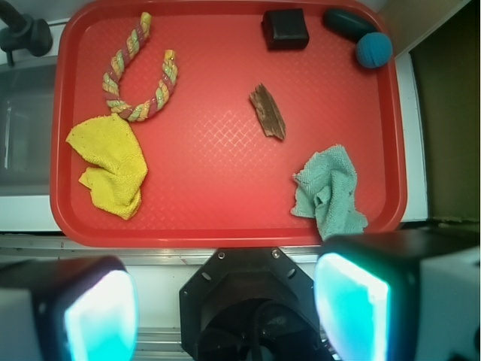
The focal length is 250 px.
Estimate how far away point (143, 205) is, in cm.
27.9
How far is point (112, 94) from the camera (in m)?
0.28
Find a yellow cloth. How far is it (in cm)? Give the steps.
Location: (113, 161)
Opposite edges: (94, 118), (128, 219)
Size in the image = sqrt((128 - 94)^2 + (219 - 118)^2) = 107 px
True size ≈ 12.1 cm
Depth = focal length * true size / size in the image = 250 * 12.1 / 107 = 28.3 cm
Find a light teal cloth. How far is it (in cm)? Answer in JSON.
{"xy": [327, 189], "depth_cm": 27.7}
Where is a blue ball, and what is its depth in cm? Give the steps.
Location: (373, 50)
Opposite edges: (355, 50), (392, 50)
Size in the image = 392 - 355 = 37 px
True size ≈ 4.2 cm
Depth = focal length * true size / size in the image = 250 * 4.2 / 37 = 28.4 cm
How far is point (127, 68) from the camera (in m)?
0.29
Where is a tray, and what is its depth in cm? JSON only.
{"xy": [219, 173], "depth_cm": 28.4}
